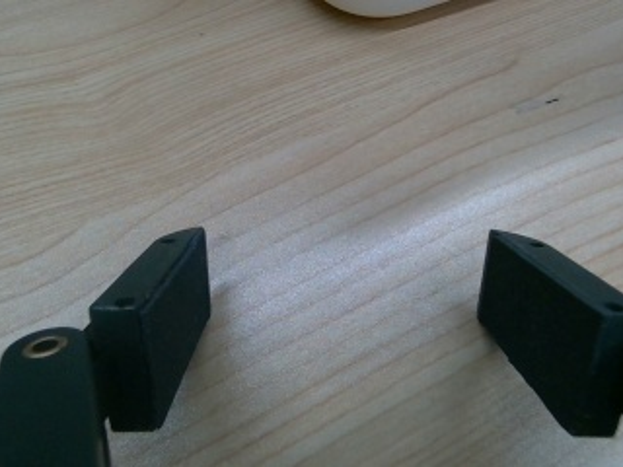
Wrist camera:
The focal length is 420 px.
Operator: What's the camera depth reading for the spot at pixel (423, 121)?
Robot: That's 5.4 in.
Operator: how about the spot at pixel (320, 193), is it farther than 3 in from the camera
Return a boolean.
Robot: true
Operator: Next: the spot at pixel (479, 84) or the spot at pixel (96, 364), which is closer to the camera?
Robot: The closer one is the spot at pixel (96, 364).
Operator: How far back from the lens is the spot at pixel (501, 269)?
Robot: That's 3.3 in.
